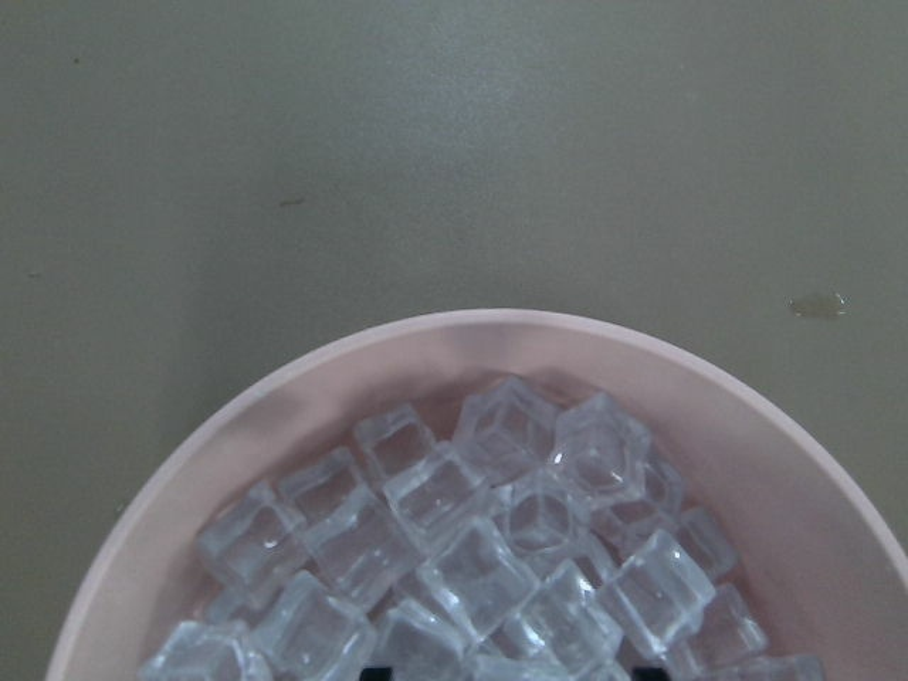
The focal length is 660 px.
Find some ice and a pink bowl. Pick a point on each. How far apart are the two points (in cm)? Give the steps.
Ice: pixel (250, 546), depth ≈ 18.4 cm
Pink bowl: pixel (825, 575), depth ≈ 16.8 cm
Gap across the image ≈ 15.2 cm
Depth gap = 18.4 - 16.8 = 1.6 cm
Straight-line distance = sqrt(gap across the image^2 + depth gap^2) = sqrt(15.2^2 + 1.6^2) = 15.3 cm
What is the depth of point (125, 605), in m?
0.158
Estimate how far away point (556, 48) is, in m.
0.287
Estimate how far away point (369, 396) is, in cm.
18.7
